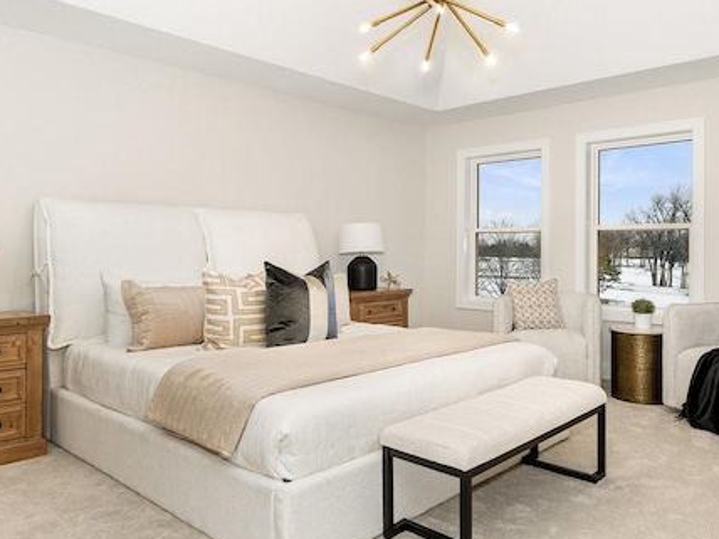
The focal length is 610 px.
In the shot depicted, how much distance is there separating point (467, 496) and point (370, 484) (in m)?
0.42

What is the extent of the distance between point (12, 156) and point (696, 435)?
443 centimetres

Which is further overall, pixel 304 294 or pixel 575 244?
pixel 575 244

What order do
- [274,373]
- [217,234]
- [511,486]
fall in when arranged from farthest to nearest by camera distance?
1. [217,234]
2. [511,486]
3. [274,373]

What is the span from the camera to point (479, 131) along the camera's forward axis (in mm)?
6012

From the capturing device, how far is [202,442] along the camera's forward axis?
2323mm

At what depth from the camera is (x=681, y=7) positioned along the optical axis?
402cm

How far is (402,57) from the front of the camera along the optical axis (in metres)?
5.03

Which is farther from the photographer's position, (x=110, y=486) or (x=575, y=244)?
(x=575, y=244)

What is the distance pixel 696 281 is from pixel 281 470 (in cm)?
400

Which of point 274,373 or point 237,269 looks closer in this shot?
point 274,373

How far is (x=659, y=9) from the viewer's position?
161 inches

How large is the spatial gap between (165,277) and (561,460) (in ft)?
8.49

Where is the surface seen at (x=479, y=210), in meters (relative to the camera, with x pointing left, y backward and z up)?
(-1.25, -6.29, 0.62)

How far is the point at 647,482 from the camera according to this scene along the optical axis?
2.94 metres

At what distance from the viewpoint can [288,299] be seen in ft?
11.1

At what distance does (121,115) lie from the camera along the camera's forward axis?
4.10 metres

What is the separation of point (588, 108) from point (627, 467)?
328 centimetres

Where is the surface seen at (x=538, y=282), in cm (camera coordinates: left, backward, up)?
(-157, -532, -11)

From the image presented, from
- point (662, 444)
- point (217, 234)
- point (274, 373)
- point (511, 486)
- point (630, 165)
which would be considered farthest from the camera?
point (630, 165)

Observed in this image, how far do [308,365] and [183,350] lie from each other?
0.95 m

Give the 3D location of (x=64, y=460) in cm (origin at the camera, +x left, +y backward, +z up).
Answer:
(154, -331, -100)

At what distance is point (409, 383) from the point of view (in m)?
2.59
